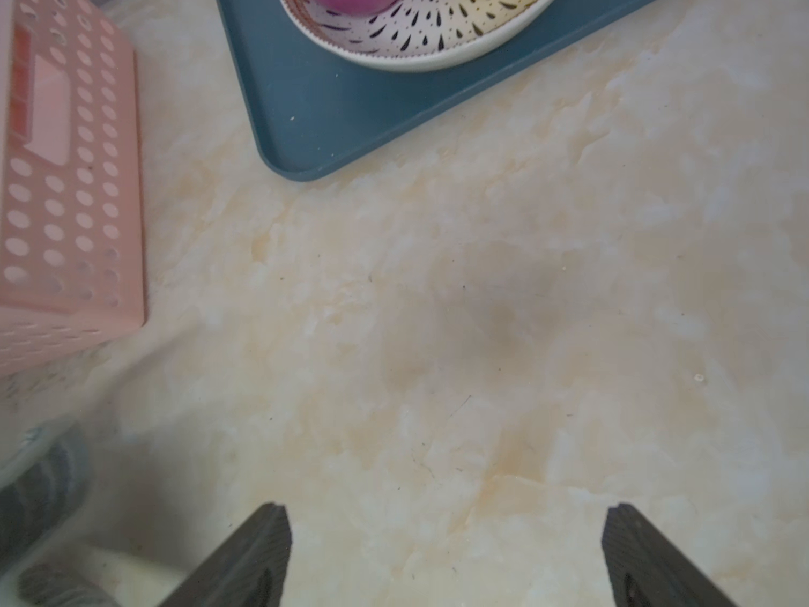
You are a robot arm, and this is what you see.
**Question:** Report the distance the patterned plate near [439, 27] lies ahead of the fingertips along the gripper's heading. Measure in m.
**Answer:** Approximately 0.205 m.

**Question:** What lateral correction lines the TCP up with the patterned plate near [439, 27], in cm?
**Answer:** It's 1.4 cm left.

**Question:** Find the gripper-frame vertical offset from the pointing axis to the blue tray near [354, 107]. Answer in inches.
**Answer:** You'd move 3.4 in up.

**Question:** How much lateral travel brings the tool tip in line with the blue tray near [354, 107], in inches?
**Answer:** 2.8 in left.

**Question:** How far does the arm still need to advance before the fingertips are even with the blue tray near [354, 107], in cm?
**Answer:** Close to 20.0 cm.

